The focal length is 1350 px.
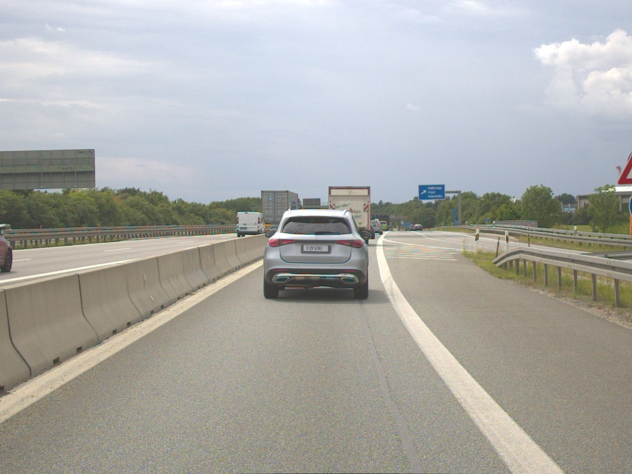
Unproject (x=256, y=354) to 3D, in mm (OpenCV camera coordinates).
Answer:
(-634, 1258, 14586)

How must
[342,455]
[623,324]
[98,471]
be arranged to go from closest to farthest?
[98,471], [342,455], [623,324]

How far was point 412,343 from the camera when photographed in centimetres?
1604

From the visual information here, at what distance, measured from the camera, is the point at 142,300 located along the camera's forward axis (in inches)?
769

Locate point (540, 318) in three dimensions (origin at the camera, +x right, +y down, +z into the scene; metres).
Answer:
(3.31, 1.19, 19.94)

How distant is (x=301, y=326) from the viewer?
59.7 feet

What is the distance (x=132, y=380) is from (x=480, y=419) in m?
3.77

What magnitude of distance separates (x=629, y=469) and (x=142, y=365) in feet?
21.2

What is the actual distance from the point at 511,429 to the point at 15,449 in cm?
342

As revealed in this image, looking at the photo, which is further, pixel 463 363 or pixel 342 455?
pixel 463 363

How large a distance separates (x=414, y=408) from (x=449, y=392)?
40.7 inches

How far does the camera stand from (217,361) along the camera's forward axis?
14.0 metres

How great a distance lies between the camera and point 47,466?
26.8ft

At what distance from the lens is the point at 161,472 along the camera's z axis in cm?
793

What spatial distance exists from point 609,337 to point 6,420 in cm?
909

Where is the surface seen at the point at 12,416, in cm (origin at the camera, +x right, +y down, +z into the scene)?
(-227, 134, 1016)

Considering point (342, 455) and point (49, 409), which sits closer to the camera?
point (342, 455)

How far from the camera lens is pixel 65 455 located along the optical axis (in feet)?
28.0

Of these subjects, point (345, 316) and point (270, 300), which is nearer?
point (345, 316)

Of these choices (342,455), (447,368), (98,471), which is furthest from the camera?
(447,368)

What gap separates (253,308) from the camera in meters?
21.5

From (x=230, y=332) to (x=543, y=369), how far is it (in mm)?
5112

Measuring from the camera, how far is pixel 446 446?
895 cm
